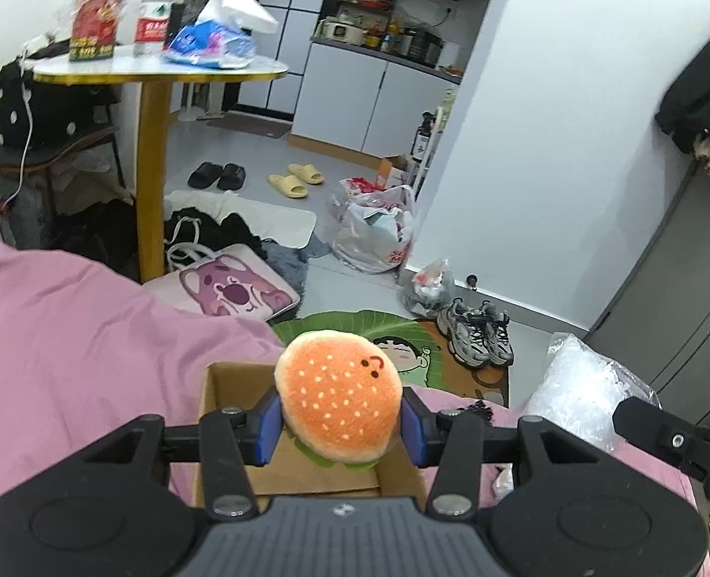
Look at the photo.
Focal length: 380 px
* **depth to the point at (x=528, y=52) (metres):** 0.90
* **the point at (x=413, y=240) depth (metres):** 1.36
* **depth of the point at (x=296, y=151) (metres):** 2.31
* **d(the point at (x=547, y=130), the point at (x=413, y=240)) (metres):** 0.63
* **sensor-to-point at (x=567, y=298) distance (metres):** 1.39
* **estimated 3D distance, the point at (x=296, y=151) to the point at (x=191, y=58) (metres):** 1.88
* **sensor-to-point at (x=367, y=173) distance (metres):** 2.24
